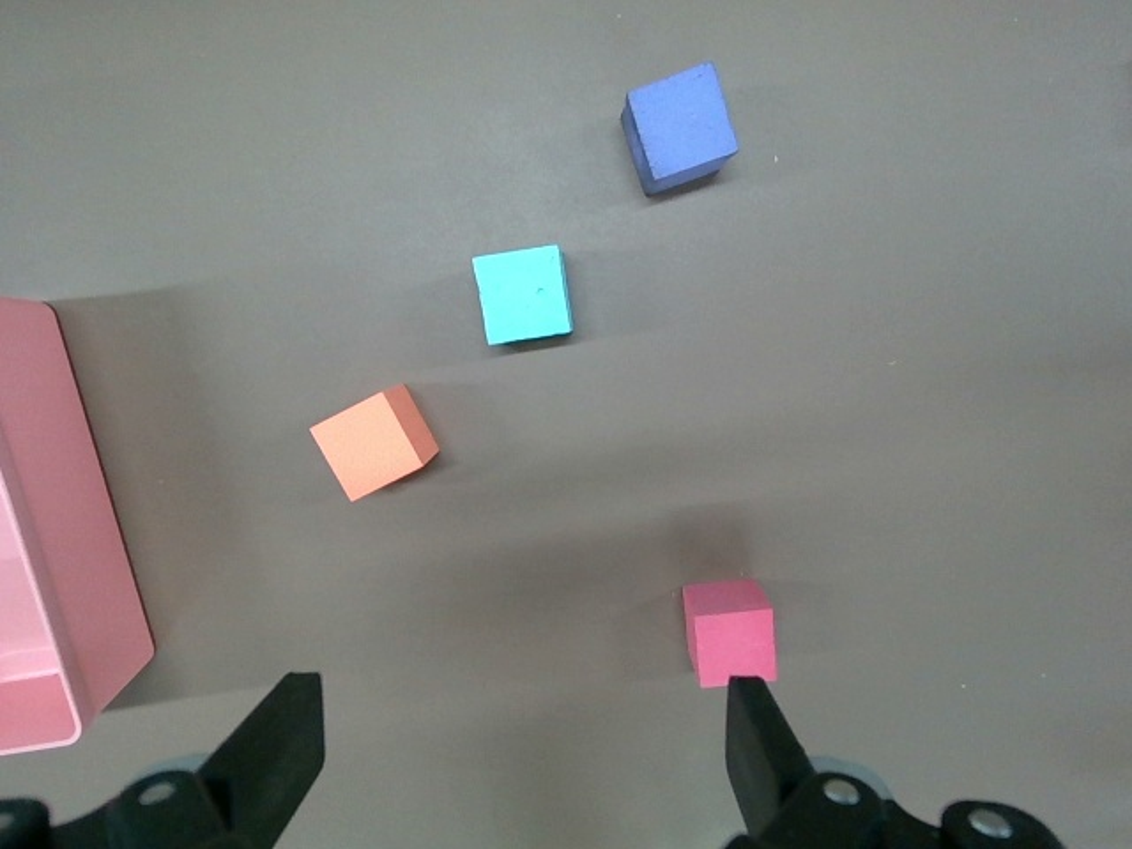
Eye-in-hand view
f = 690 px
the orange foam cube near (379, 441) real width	3.0 inches.
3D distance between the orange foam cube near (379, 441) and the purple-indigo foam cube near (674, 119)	11.5 inches.
